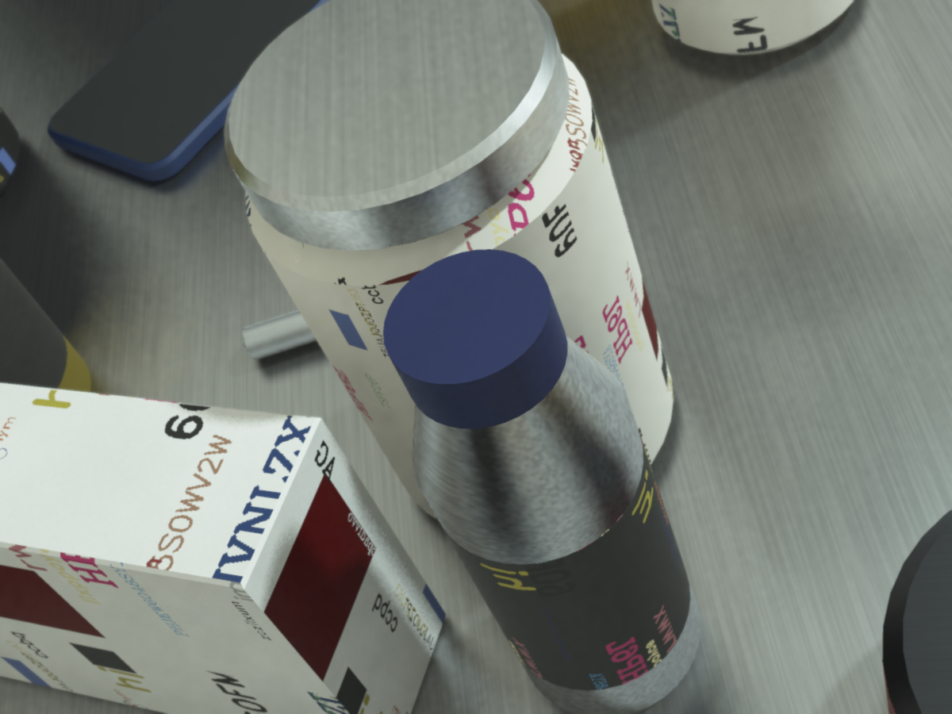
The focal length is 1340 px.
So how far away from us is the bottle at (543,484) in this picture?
239 millimetres
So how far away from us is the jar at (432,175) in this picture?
249 millimetres
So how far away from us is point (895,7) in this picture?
425 millimetres
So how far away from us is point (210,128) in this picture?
482 millimetres
